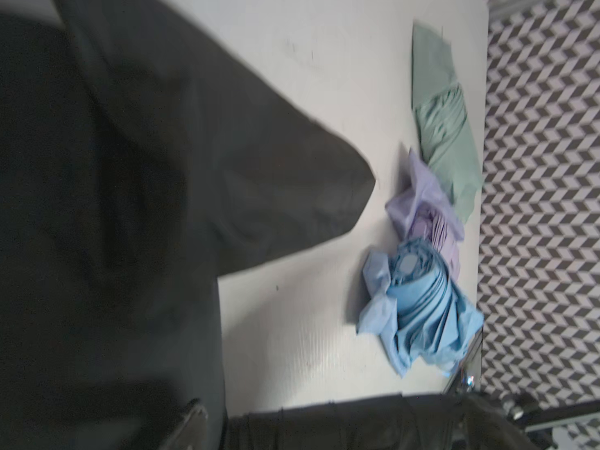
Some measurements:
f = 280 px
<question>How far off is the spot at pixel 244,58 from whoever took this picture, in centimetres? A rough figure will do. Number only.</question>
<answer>16</answer>
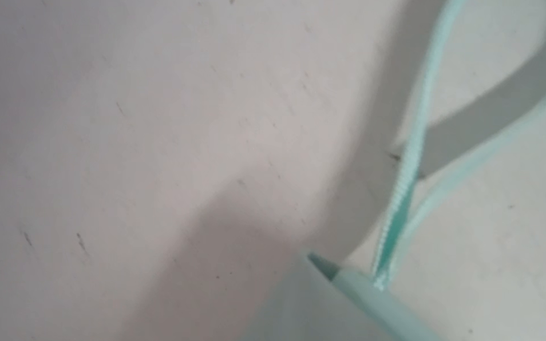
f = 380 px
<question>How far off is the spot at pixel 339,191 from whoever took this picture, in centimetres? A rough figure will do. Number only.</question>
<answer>10</answer>
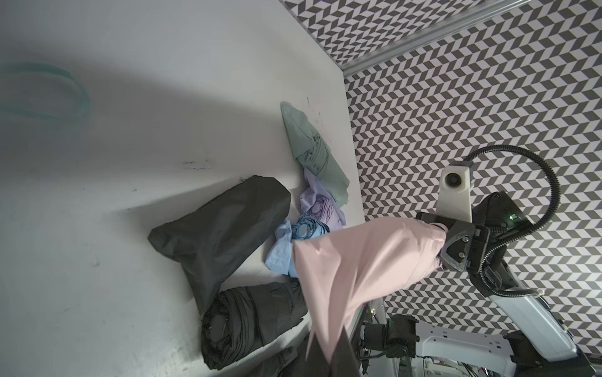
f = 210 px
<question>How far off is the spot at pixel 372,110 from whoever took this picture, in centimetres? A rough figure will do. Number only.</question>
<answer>76</answer>
